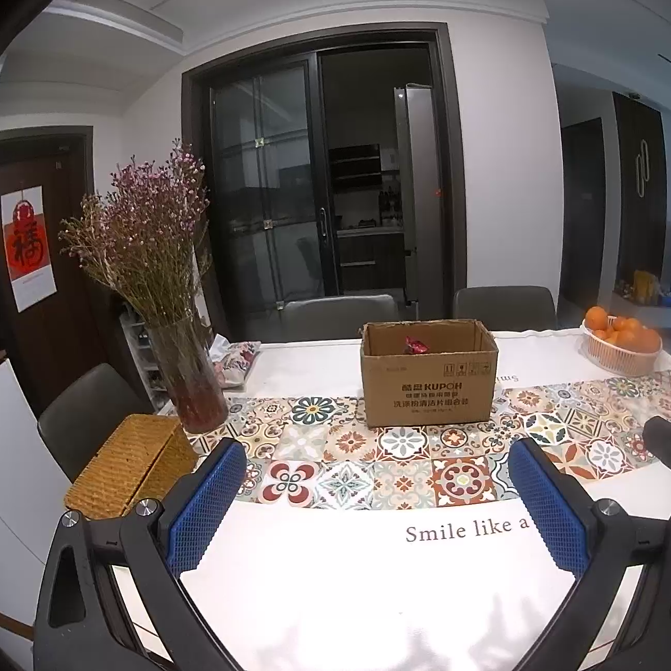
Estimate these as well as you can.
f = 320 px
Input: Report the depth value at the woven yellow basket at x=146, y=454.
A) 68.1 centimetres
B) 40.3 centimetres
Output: B) 40.3 centimetres
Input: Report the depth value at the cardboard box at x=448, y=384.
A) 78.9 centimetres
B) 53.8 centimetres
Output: B) 53.8 centimetres
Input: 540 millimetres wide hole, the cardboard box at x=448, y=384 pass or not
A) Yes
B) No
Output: A) Yes
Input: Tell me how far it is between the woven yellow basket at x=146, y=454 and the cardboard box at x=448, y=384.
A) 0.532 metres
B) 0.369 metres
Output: A) 0.532 metres
